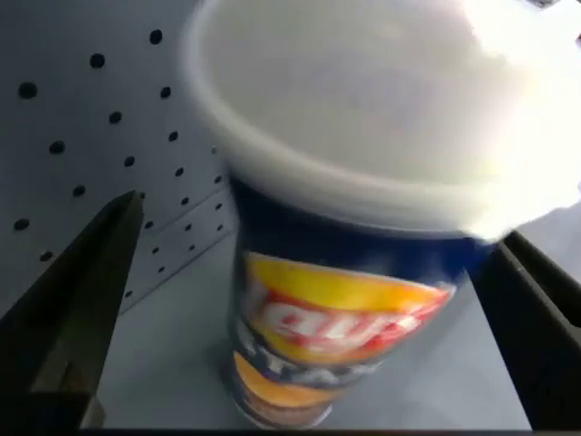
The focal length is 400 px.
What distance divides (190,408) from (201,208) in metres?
0.116

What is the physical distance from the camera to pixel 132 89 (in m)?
0.164

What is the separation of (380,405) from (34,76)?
0.745 feet

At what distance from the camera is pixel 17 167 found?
14.8cm

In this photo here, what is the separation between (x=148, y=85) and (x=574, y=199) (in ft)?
1.136

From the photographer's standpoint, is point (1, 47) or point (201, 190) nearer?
point (1, 47)

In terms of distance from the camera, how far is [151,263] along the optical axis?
23.9 cm

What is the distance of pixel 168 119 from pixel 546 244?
29.1cm

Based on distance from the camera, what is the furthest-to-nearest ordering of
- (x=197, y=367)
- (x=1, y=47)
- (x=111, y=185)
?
(x=197, y=367) > (x=111, y=185) > (x=1, y=47)

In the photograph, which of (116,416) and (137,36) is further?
(116,416)

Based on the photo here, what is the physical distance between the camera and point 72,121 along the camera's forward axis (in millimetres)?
153

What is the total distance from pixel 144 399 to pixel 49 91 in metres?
0.165

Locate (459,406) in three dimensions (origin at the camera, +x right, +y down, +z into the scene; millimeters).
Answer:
(96, 107, 227)

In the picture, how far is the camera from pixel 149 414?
21.0 cm

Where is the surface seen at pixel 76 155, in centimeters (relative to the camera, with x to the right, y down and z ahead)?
(-9.1, -2.6, 16.4)

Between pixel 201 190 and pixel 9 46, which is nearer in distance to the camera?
pixel 9 46

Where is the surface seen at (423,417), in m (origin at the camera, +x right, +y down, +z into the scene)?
(0.073, 0.111, 0.221)

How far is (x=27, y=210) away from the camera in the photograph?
0.161m

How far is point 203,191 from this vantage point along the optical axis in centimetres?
24.0

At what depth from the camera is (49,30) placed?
12.9 centimetres

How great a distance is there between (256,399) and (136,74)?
14.3 centimetres

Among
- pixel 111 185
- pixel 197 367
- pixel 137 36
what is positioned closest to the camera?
pixel 137 36

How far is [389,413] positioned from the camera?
0.721 ft
